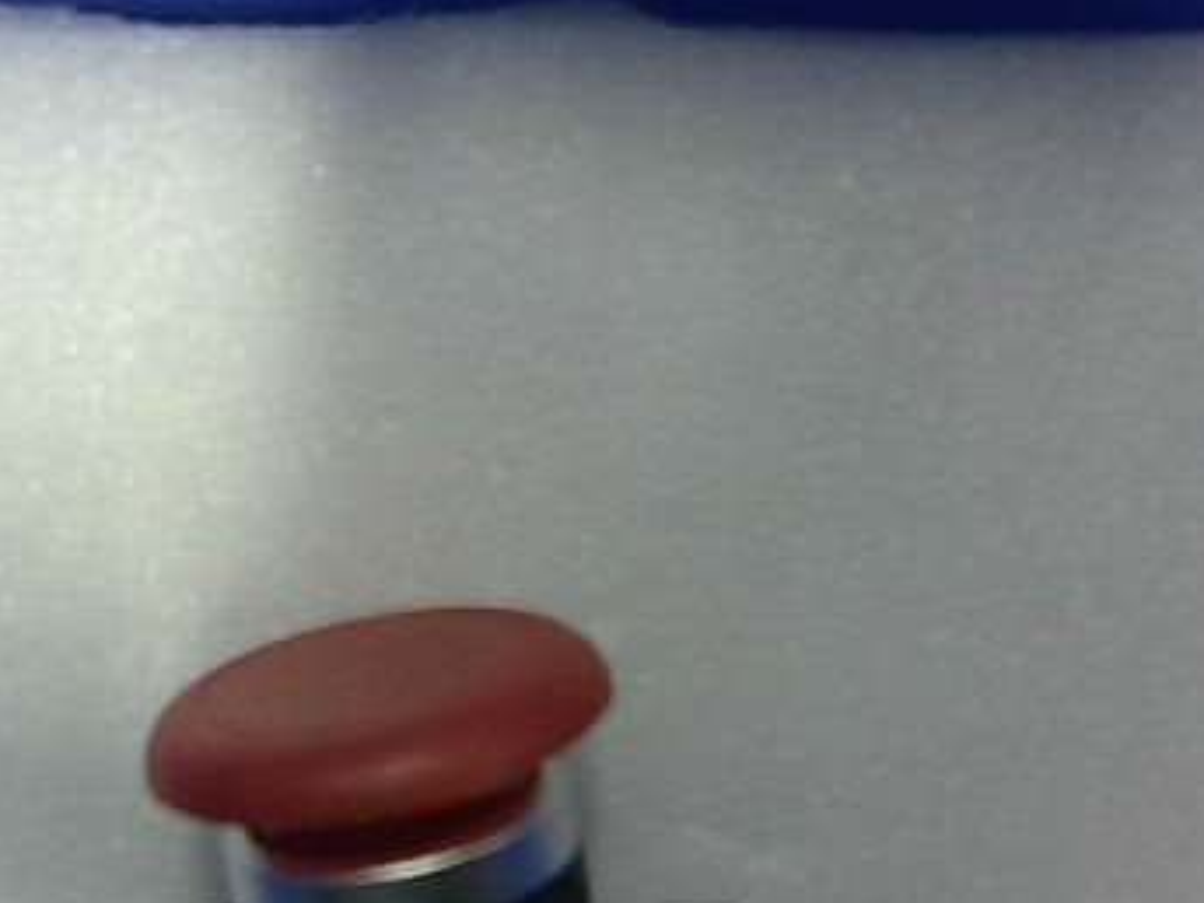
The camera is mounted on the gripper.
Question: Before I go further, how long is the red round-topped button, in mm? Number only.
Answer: 44

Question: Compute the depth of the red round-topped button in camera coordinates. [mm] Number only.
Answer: 146

